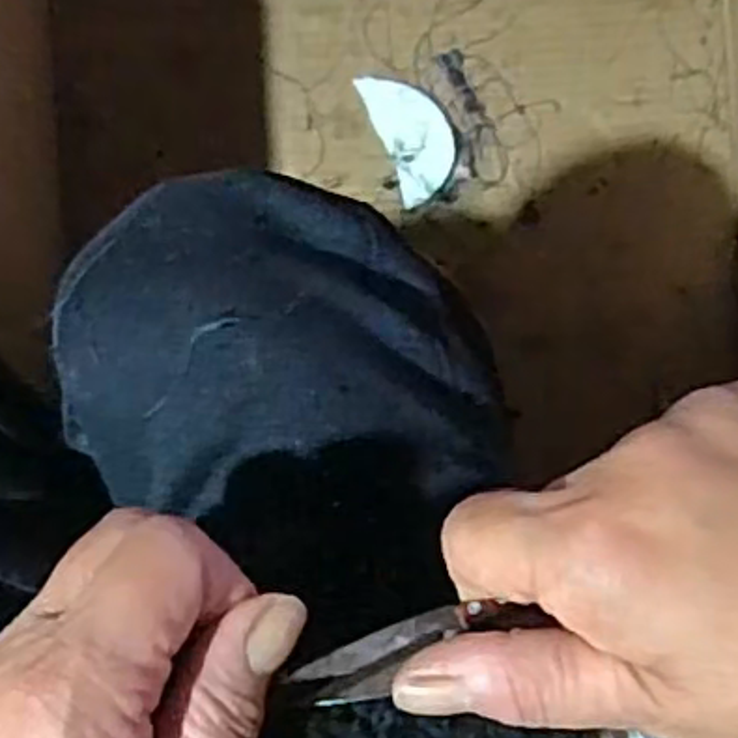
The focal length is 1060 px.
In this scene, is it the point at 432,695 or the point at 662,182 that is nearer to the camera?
the point at 432,695

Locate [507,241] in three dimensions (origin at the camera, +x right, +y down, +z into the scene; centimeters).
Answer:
(9.4, -8.6, 73.7)

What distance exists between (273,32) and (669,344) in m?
0.342

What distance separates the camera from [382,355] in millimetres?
307

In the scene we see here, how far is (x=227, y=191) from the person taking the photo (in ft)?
0.986

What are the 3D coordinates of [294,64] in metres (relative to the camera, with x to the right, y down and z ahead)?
(-0.051, -0.205, 0.728)

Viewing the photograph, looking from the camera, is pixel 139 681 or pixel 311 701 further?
pixel 311 701

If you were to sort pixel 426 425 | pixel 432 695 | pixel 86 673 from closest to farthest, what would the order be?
pixel 86 673, pixel 432 695, pixel 426 425

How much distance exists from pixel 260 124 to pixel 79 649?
58.4 centimetres

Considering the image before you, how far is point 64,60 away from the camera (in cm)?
71.9

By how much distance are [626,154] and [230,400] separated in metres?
0.527

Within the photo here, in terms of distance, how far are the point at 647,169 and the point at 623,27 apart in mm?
98

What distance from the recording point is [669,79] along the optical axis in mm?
748

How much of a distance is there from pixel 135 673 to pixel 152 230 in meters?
0.137

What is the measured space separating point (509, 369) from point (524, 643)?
53.2cm

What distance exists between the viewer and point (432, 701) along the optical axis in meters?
0.223

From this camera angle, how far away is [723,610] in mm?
198

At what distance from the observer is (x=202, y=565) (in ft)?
0.716

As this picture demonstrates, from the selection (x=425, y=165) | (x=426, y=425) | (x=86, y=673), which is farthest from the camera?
(x=425, y=165)

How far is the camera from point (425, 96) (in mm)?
733

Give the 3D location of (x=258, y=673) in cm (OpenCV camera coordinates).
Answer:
(-2.3, 6.5, 22.0)

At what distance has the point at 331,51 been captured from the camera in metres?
0.731

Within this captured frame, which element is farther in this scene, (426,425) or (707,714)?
(426,425)
